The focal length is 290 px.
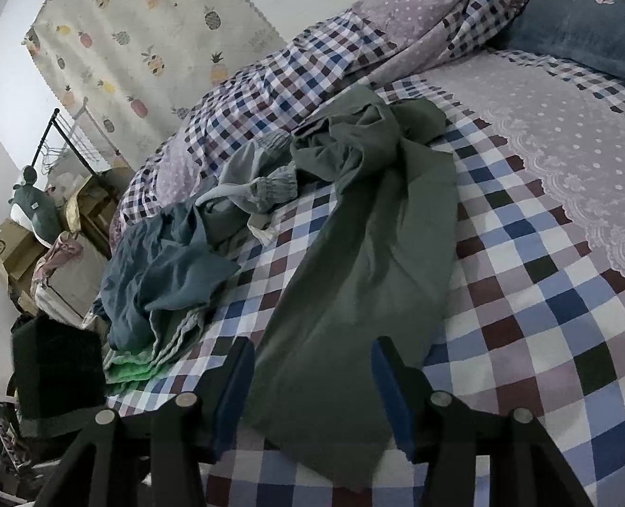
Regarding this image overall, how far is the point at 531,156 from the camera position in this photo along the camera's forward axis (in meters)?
0.24

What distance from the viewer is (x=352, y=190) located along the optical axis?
0.29 meters

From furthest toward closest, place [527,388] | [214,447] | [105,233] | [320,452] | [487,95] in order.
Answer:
[105,233]
[487,95]
[320,452]
[527,388]
[214,447]

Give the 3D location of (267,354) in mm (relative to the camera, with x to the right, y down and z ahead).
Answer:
(-35, 79, 216)

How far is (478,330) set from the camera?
15.9cm

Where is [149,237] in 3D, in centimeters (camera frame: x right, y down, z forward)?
(-30.4, -3.3, 48.0)

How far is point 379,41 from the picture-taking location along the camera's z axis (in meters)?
0.56

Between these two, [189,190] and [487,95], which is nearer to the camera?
[487,95]

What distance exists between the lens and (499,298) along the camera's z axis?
17.2 centimetres

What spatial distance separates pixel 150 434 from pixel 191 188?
2.883 feet

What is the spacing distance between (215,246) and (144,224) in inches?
7.64

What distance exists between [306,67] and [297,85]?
54mm

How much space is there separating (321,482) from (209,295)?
0.22 meters

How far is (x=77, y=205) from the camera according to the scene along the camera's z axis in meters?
1.16

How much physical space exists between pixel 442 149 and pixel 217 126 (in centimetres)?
65.1

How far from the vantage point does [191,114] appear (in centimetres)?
85.6

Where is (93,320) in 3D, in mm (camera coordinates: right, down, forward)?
(-422, 122, 430)

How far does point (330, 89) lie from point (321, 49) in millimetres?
121

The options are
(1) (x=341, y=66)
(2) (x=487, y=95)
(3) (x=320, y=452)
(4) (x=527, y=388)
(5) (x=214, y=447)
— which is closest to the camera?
(5) (x=214, y=447)

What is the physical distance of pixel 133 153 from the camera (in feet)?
4.37

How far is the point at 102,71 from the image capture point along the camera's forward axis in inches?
38.91

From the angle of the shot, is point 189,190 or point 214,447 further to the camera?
point 189,190
